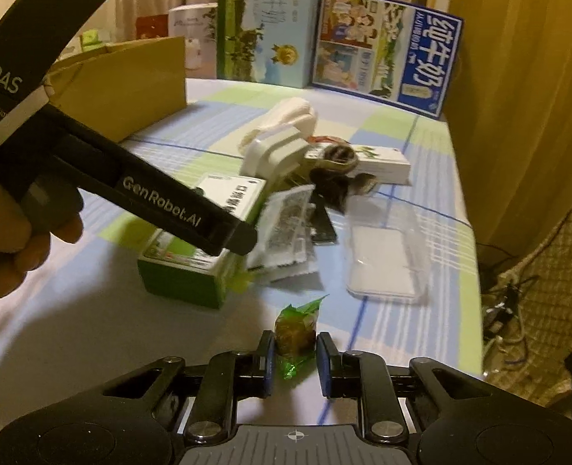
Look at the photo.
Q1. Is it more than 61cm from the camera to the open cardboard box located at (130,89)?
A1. no

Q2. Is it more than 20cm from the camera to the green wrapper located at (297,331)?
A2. no

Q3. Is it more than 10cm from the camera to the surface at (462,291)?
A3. yes

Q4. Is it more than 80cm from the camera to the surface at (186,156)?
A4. no

